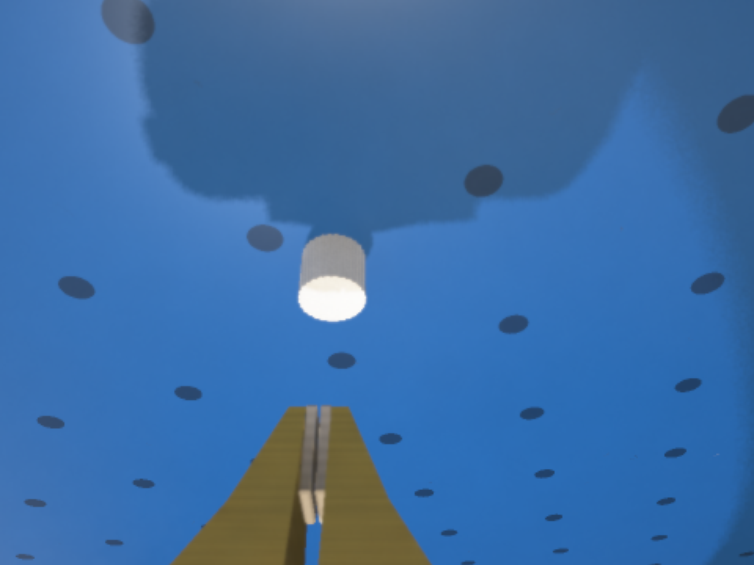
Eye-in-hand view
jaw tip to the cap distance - 1.4 inches.
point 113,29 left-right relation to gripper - Left.
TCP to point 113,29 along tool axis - 1.9 inches.
